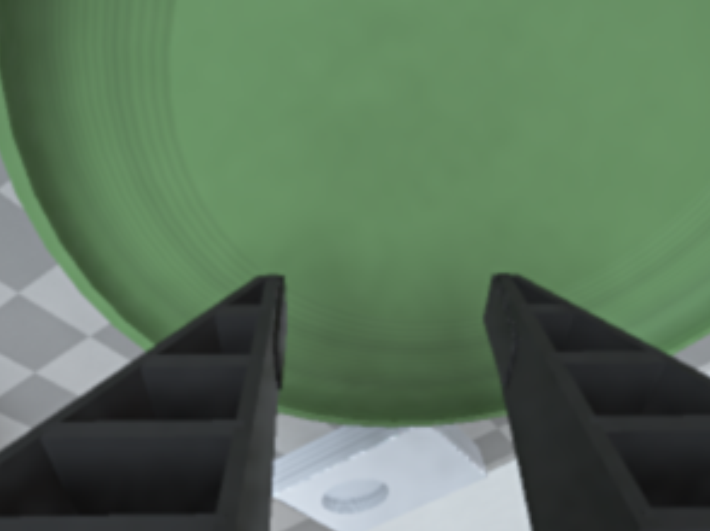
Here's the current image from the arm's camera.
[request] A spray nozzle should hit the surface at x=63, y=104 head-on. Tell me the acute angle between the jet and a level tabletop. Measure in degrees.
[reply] 59
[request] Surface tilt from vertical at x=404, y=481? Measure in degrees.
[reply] 90
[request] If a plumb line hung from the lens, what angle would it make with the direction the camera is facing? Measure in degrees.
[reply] 42
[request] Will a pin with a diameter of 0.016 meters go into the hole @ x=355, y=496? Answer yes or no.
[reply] Yes
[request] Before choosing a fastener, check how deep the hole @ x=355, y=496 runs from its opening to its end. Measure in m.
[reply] 0.007
